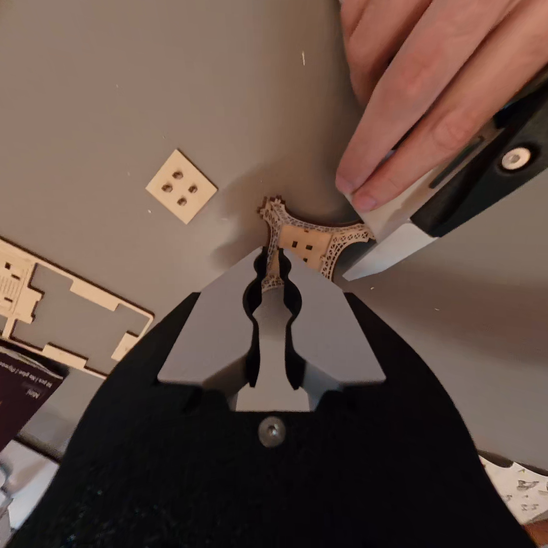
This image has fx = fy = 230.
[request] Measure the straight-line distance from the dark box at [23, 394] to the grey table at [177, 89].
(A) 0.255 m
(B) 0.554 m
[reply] A
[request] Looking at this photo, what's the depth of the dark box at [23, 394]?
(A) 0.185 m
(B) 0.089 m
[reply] A
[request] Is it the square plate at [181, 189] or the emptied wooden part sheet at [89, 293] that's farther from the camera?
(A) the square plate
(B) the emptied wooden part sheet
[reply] B
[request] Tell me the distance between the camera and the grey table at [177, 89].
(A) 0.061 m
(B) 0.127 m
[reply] B
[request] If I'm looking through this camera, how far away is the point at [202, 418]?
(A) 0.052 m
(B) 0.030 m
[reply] A
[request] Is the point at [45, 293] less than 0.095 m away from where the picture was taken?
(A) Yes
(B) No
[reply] B
